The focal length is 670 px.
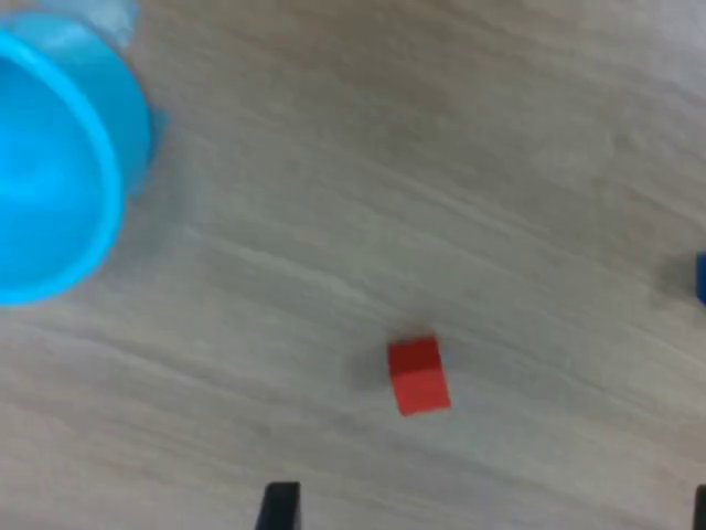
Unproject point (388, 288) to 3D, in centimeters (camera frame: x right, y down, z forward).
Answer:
(1.8, 1.0, 32.4)

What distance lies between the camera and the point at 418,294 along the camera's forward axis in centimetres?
32.6

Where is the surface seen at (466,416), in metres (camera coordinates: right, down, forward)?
(0.061, 0.080, 0.363)

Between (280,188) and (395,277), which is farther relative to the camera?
(395,277)

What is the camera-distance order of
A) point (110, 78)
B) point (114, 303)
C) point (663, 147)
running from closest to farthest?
point (110, 78), point (663, 147), point (114, 303)

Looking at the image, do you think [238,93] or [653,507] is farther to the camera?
[653,507]

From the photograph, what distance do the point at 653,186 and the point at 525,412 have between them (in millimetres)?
135

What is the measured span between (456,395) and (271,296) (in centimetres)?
11.2

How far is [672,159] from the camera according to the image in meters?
0.296

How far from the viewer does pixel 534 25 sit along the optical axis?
269 mm

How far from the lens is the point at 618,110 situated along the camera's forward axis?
0.936 feet

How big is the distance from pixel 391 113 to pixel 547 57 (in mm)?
66

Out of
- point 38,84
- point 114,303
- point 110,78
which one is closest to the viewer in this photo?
point 110,78

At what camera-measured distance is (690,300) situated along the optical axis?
33.1 cm

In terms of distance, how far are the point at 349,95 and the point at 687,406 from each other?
24.5cm

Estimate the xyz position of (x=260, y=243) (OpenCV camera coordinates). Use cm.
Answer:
(-4.2, -1.1, 31.1)

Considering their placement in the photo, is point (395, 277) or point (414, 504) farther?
point (414, 504)

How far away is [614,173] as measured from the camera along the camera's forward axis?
0.299 m

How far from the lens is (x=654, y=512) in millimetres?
400

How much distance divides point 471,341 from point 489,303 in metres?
0.024

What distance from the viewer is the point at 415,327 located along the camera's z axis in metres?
0.335

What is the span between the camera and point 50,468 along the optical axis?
0.373 metres

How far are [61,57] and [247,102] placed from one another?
0.268 feet
